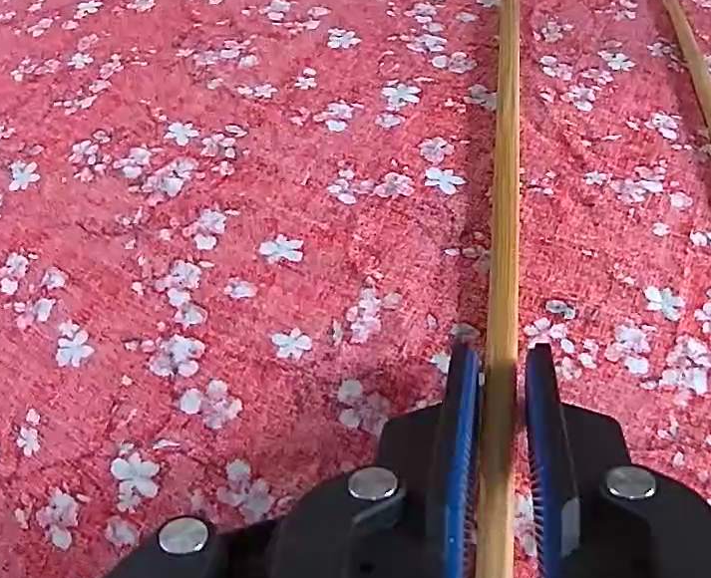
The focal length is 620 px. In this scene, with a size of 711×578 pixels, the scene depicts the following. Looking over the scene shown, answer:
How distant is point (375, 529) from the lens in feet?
0.25

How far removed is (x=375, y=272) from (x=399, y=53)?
0.281 feet

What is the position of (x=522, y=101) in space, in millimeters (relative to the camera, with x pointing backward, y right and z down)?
(-176, 50, -57)

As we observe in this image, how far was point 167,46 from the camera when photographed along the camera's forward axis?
0.20 meters

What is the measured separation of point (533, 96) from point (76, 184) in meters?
0.14

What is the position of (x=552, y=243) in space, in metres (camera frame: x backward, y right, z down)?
(-0.147, 0.049, -0.011)

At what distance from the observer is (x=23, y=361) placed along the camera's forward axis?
0.14 metres

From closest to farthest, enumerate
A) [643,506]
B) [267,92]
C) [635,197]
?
[643,506] < [635,197] < [267,92]

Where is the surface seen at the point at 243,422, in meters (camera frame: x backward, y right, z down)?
(-0.127, -0.024, 0.028)

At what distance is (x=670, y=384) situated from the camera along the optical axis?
0.12m

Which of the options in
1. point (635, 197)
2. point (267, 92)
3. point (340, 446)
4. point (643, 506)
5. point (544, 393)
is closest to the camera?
point (643, 506)

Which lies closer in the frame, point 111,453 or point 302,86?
point 111,453

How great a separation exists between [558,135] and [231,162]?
9.4cm

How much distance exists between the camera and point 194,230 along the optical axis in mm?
155

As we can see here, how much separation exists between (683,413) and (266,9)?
18.8 centimetres

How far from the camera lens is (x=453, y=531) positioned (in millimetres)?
74

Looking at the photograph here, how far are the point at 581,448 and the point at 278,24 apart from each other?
17.5 centimetres

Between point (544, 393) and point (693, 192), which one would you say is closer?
point (544, 393)

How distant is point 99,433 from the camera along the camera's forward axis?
0.13 m

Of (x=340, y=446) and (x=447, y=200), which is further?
(x=447, y=200)

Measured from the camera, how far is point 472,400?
103 millimetres

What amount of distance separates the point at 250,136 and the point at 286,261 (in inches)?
1.76

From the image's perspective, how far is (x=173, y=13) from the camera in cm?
20.9
